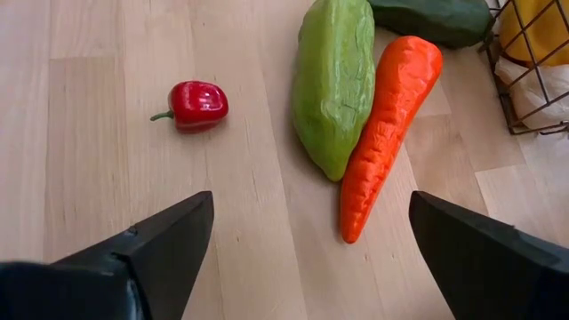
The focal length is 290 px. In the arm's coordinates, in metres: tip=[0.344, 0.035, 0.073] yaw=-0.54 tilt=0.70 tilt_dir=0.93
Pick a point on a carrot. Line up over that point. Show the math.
Carrot: at (387, 134)
Spot straight below the gripper: (289, 230)
Gap right in the picture ~ 0.057 m
Gap up in the picture ~ 0.055 m
Picture right, in the arm's axes = (cos(yaw), sin(yaw)) = (cos(-0.54), sin(-0.54)) = (0.858, -0.514)
Picture up, in the arm's axes = (-sin(yaw), cos(yaw)) = (0.514, 0.858)
Move = gap right * picture right + gap up * picture up = 0.057 * (0.858, -0.514) + 0.055 * (0.514, 0.858) = (0.077, 0.018) m
New position = tip + move = (0.344, 0.035) + (0.077, 0.018) = (0.421, 0.053) m
Length of the move = sqrt(0.077**2 + 0.018**2) = 0.079 m
Lined up before moving (within 0.02 m)? 0.079 >= 0.02, so no
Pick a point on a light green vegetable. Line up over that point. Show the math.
Light green vegetable: at (333, 80)
Spot straight below the gripper: (289, 230)
Gap right in the picture ~ 0.021 m
Gap up in the picture ~ 0.080 m
Picture right, in the arm's axes = (cos(yaw), sin(yaw)) = (cos(-0.54), sin(-0.54)) = (0.858, -0.514)
Picture up, in the arm's axes = (-sin(yaw), cos(yaw)) = (0.514, 0.858)
Move = gap right * picture right + gap up * picture up = 0.021 * (0.858, -0.514) + 0.080 * (0.514, 0.858) = (0.059, 0.058) m
New position = tip + move = (0.344, 0.035) + (0.059, 0.058) = (0.403, 0.093) m
Length of the move = sqrt(0.059**2 + 0.058**2) = 0.083 m
Lined up before moving (within 0.02 m)? 0.083 >= 0.02, so no
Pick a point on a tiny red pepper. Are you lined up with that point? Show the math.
Tiny red pepper: at (197, 104)
Spot straight below the gripper: (289, 230)
Gap right in the picture ~ -0.058 m
Gap up in the picture ~ 0.069 m
Picture right, in the arm's axes = (cos(yaw), sin(yaw)) = (cos(-0.54), sin(-0.54)) = (0.858, -0.514)
Picture up, in the arm's axes = (-sin(yaw), cos(yaw)) = (0.514, 0.858)
Move = gap right * picture right + gap up * picture up = -0.058 * (0.858, -0.514) + 0.069 * (0.514, 0.858) = (-0.014, 0.089) m
New position = tip + move = (0.344, 0.035) + (-0.014, 0.089) = (0.330, 0.124) m
Length of the move = sqrt((-0.014)**2 + 0.089**2) = 0.090 m
Lined up (within 0.02 m)? 0.090 >= 0.02, so no
